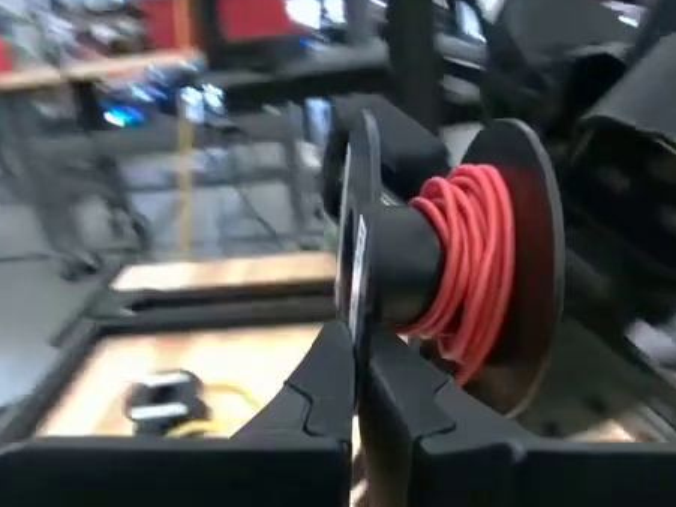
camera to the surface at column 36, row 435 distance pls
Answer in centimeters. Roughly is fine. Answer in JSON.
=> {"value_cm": 42}
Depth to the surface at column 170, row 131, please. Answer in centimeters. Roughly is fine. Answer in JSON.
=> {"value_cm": 208}
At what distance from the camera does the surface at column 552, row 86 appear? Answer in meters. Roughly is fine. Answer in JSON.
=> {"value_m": 0.21}
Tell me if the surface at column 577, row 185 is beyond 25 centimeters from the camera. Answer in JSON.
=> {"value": false}
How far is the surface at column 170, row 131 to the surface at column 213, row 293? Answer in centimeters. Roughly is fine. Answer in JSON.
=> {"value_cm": 170}
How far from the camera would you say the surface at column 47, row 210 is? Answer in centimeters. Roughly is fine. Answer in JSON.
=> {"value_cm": 224}
